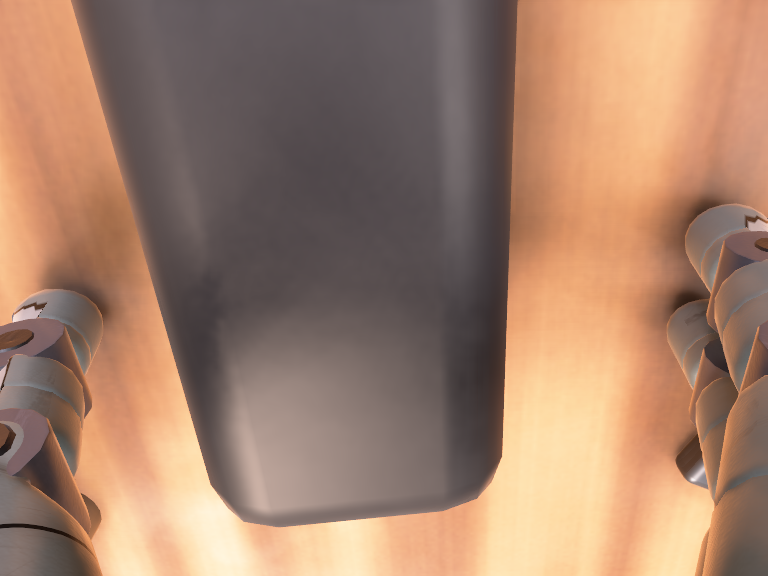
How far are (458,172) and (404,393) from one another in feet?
0.108

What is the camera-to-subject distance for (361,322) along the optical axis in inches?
2.94

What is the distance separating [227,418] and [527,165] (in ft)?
0.264

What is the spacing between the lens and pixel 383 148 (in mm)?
64

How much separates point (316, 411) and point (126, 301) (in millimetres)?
77

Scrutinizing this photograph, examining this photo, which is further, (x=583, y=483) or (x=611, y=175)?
(x=583, y=483)

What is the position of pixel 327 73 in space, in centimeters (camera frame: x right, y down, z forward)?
(-0.6, -2.4, 6.0)

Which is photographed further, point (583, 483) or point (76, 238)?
point (583, 483)

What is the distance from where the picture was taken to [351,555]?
0.584ft

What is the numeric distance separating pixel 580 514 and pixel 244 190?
0.153 meters

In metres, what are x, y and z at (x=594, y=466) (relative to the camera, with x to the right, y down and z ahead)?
(0.061, 0.052, 0.160)

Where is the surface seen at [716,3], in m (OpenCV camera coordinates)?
(0.063, -0.054, 0.105)

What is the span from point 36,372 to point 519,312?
0.103m

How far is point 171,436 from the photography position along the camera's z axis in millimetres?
155

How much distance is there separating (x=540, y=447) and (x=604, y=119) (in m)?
0.091

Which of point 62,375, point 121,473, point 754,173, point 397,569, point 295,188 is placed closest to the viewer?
point 295,188

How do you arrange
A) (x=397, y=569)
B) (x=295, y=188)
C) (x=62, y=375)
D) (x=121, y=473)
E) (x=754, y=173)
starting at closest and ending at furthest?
(x=295, y=188)
(x=62, y=375)
(x=754, y=173)
(x=121, y=473)
(x=397, y=569)

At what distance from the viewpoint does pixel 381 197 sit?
67 millimetres

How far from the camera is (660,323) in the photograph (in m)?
0.138

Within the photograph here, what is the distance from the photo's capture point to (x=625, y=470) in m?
0.161

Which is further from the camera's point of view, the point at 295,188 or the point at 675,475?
the point at 675,475

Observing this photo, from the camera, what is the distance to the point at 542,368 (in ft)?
0.473

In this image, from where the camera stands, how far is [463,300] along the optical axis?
0.075 metres
